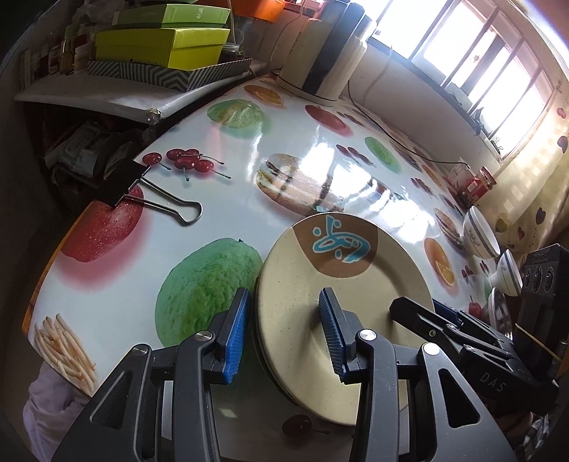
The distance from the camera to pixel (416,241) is 24.6cm.
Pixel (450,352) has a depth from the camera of 8.8cm.
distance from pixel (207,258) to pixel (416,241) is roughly 24.7cm
